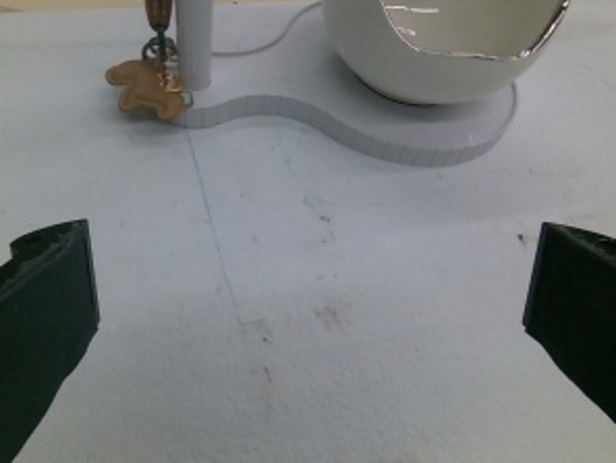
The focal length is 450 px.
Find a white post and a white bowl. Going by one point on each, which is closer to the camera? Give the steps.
White post: pixel (193, 44), depth ~ 25.1 cm
White bowl: pixel (440, 28), depth ~ 30.2 cm
Comparison: 25.1 < 30.2
Closer to the camera: white post
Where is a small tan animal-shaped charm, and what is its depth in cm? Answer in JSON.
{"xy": [154, 90], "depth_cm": 25.9}
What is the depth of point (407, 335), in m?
0.213
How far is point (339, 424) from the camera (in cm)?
18.7
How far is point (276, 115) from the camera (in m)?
0.287
